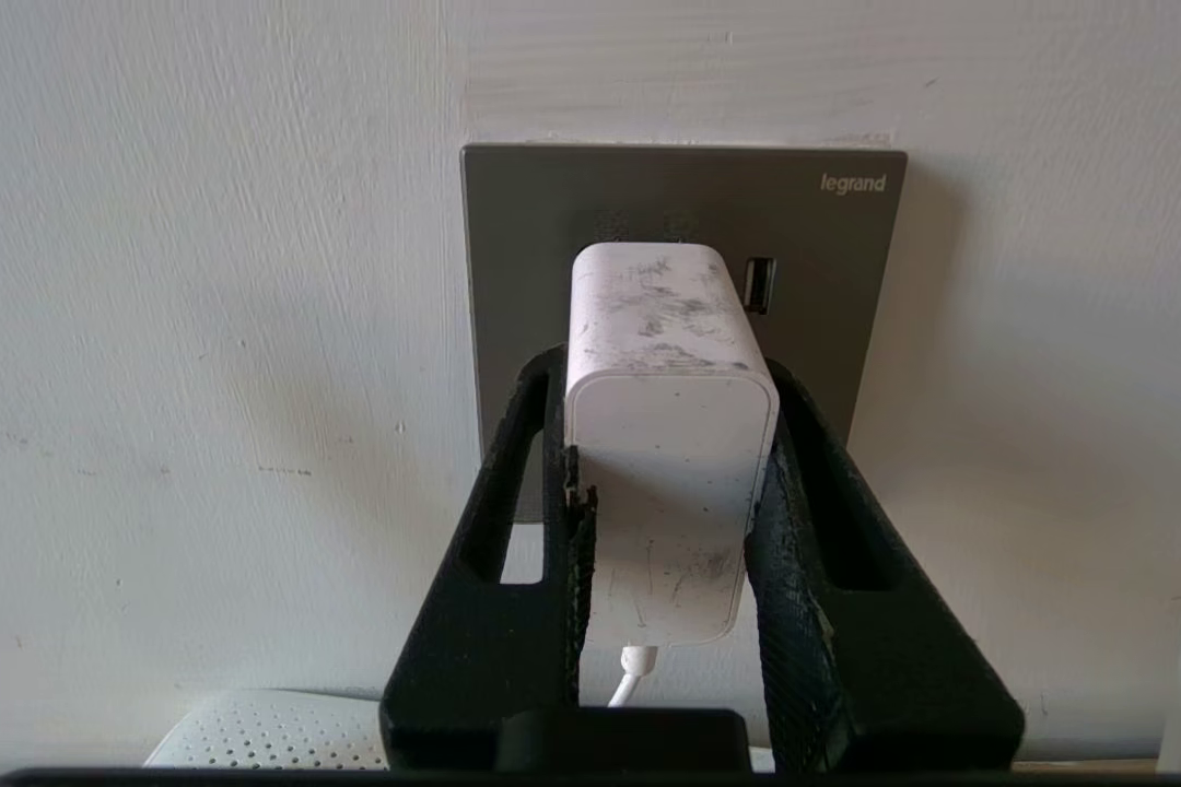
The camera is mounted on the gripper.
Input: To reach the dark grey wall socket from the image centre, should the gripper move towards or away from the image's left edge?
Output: away from
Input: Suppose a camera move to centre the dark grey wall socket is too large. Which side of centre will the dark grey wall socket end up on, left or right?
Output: left
